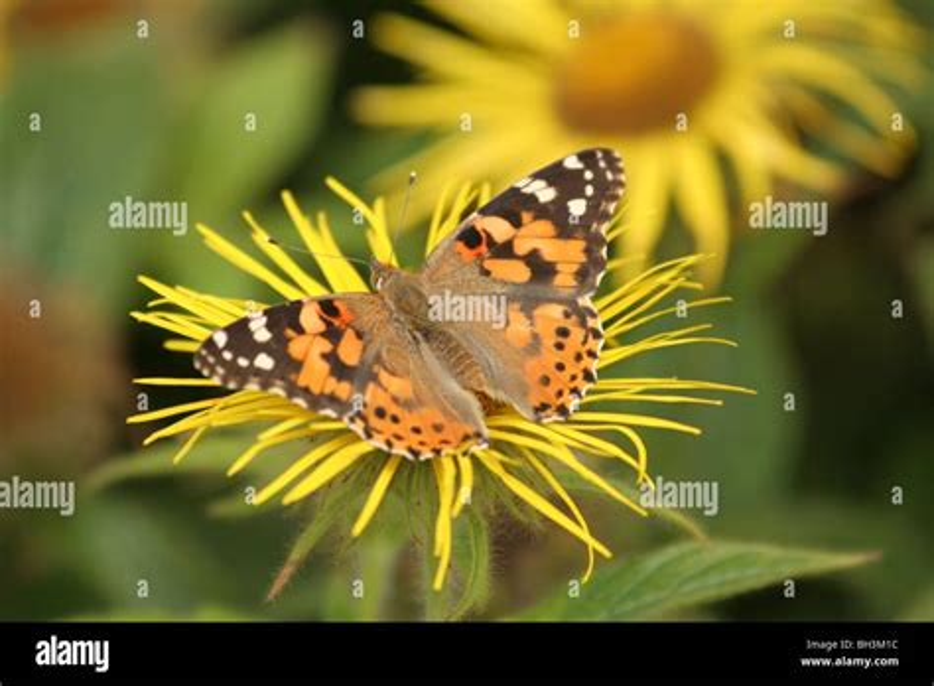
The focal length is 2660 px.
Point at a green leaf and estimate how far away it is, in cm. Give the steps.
Position in the image: (684, 578)
Edge pixels: (515, 617), (873, 554)
Apparent size = √((873 − 515)² + (617 − 554)²) = 364 px
Real size ≈ 4.3 cm
Depth = focal length × real size ÷ apparent size = 2660 × 4.3 ÷ 364 = 31.4 cm
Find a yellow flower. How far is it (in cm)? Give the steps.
Position in the image: (448, 470)
Edge pixels: (134, 316), (732, 387)
Apparent size = √((732 − 134)² + (387 − 316)²) = 602 px
Real size ≈ 7.3 cm
Depth = focal length × real size ÷ apparent size = 2660 × 7.3 ÷ 602 = 32.3 cm
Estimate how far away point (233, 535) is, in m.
0.41
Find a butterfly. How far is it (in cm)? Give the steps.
Position in the image: (448, 322)
Edge pixels: (223, 385), (605, 251)
Apparent size = √((605 − 223)² + (385 − 251)²) = 405 px
Real size ≈ 4.8 cm
Depth = focal length × real size ÷ apparent size = 2660 × 4.8 ÷ 405 = 31.5 cm
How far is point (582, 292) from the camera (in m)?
0.32
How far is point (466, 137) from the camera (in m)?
0.44
